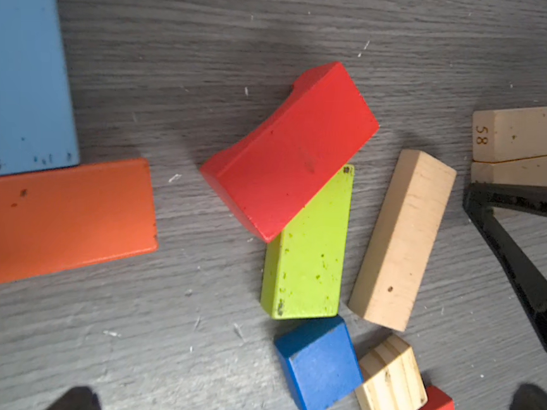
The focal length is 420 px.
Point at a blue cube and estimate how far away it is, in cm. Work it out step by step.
Position in the image: (317, 366)
Opposite edges: (286, 377), (356, 352)
Size in pixels = √((356 - 286)² + (377 - 352)²) = 74 px
Actual size ≈ 3.2 cm
Distance from the camera = focal length · actual size / size in pixels = 420 · 3.2 / 74 = 18.2 cm
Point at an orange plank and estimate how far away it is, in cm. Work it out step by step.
Position in the image: (41, 225)
Opposite edges: (34, 172), (52, 272)
Size in pixels = √((52 - 34)² + (272 - 172)²) = 102 px
Actual size ≈ 2.9 cm
Distance from the camera = focal length · actual size / size in pixels = 420 · 2.9 / 102 = 11.9 cm
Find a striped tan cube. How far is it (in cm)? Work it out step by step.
Position in the image: (390, 385)
Opposite edges: (361, 408), (417, 362)
Size in pixels = √((417 - 361)² + (408 - 362)²) = 72 px
Actual size ≈ 3.3 cm
Distance from the camera = focal length · actual size / size in pixels = 420 · 3.3 / 72 = 19.2 cm
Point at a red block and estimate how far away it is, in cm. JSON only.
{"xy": [291, 150], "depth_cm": 14.7}
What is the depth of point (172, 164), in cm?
15.9
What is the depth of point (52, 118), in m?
0.129
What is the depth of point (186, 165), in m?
0.161
